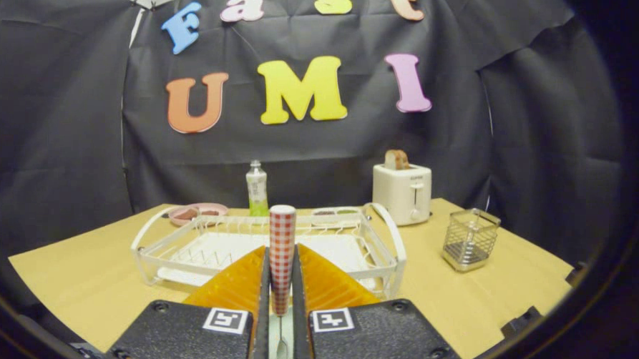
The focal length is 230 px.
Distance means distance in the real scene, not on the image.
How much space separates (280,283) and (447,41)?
1.288 metres

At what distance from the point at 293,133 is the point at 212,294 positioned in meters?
0.851

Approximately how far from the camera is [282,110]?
2.887ft

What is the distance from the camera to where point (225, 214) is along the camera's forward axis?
72.1 centimetres

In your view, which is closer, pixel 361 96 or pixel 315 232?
pixel 315 232

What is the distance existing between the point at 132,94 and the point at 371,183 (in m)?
1.234

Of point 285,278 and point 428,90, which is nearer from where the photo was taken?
point 285,278

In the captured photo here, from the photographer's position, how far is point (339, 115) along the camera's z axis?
0.885 m

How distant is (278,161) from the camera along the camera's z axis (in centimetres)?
89.8

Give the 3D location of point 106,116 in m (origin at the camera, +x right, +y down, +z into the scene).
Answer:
(-0.984, -0.311, 0.685)

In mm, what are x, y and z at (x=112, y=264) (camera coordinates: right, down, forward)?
(-403, 221, 291)

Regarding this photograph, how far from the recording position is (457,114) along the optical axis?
2.854ft

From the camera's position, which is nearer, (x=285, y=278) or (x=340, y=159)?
(x=285, y=278)

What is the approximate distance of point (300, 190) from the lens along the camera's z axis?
35.92 inches

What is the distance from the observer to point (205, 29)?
80.0cm

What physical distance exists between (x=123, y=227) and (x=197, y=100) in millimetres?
688

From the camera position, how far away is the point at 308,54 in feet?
2.776
